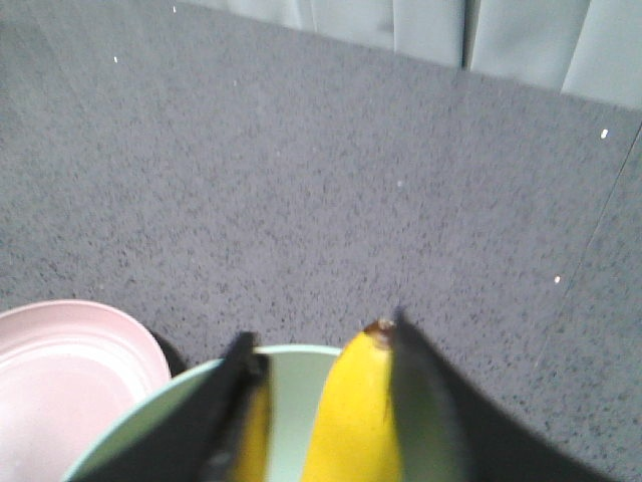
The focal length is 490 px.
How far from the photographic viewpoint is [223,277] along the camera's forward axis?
38.5cm

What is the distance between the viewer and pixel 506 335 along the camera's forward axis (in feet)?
1.086

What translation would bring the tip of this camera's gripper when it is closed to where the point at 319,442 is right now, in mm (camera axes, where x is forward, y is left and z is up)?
(10, 3, -22)

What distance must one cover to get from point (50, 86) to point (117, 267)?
0.344 metres

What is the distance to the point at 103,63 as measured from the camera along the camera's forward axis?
2.120 feet

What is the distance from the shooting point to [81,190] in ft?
1.553

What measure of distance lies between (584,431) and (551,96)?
50.7 centimetres

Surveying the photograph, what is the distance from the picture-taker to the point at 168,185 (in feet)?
1.536

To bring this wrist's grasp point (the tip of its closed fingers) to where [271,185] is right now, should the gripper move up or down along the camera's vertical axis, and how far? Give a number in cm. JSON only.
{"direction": "up", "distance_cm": 7.3}

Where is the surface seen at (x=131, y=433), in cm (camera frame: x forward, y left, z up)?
(7.4, 2.8, -3.0)

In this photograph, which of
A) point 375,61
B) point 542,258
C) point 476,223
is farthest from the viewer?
point 375,61

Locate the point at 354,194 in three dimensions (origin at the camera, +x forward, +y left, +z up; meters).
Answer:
(0.437, -0.032, 0.031)

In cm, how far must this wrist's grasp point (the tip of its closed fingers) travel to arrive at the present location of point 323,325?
23.5

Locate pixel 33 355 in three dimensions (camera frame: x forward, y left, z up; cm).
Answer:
(34.3, 19.6, -8.7)

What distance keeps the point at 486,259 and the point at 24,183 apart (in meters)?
0.435

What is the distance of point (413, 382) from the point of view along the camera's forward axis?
0.332 ft

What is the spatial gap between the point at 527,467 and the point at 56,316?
344 millimetres

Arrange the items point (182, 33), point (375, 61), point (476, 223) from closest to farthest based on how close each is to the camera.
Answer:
point (476, 223)
point (375, 61)
point (182, 33)

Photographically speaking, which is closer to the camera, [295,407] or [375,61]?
[295,407]

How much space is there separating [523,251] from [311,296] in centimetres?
16.5

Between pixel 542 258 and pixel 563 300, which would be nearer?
pixel 563 300

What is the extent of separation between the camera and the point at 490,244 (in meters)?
0.386

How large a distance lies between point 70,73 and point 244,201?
1.176ft

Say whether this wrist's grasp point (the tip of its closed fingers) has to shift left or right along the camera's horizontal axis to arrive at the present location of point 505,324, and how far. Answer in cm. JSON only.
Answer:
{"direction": "right", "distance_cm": 12.4}

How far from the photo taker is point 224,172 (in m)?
0.474

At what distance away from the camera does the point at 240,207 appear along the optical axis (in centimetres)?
43.9
